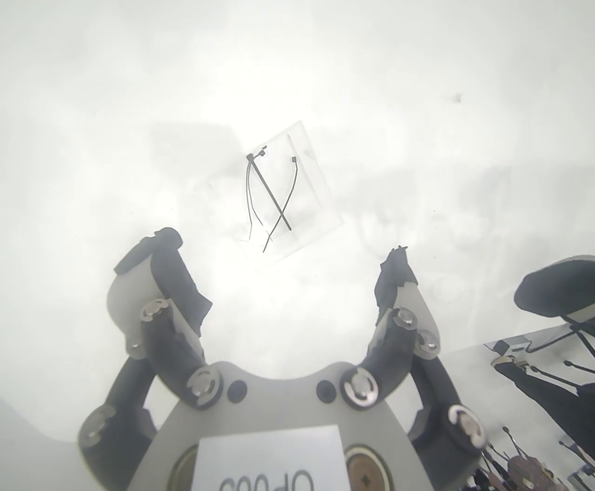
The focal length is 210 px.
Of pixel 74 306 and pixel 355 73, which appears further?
pixel 74 306

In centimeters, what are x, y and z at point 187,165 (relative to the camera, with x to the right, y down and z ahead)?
(-8.8, -7.0, 18.5)

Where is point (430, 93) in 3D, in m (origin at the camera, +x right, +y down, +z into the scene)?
(0.139, -0.145, 0.200)

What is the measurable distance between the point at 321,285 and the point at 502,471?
4037mm

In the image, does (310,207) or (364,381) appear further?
(310,207)

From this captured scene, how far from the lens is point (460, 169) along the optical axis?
0.788 feet

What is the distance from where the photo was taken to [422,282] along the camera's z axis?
30.8 centimetres

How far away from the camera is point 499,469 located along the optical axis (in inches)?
92.63

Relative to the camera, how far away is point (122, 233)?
19.8 centimetres

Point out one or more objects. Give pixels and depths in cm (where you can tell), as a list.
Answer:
- clear box (318, 209)
- worktop (441, 163): 23.3 cm
- zip ties (268, 193)

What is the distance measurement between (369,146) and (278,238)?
133 mm

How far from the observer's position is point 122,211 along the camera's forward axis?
19.0 centimetres

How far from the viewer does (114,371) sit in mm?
265

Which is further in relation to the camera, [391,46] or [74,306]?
[74,306]

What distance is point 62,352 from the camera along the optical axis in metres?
0.239

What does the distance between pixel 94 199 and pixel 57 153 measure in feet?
0.128

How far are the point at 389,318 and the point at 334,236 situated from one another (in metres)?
0.170

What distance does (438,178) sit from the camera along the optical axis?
240mm
